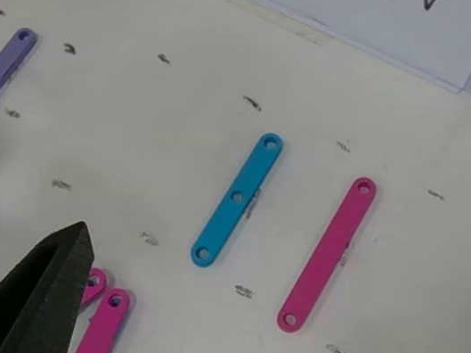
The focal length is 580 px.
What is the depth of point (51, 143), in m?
0.467
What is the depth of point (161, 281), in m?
0.421
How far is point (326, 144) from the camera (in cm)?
45.0
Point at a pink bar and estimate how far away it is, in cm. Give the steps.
Location: (330, 249)
Opposite edges: (284, 331), (370, 179)
Span in pixels = sqrt((370 - 284)**2 + (331 - 179)**2) = 175 px
Real span ~ 13.0 cm
Depth = focal length * real span / span in pixels = 580 * 13.0 / 175 = 43.1 cm
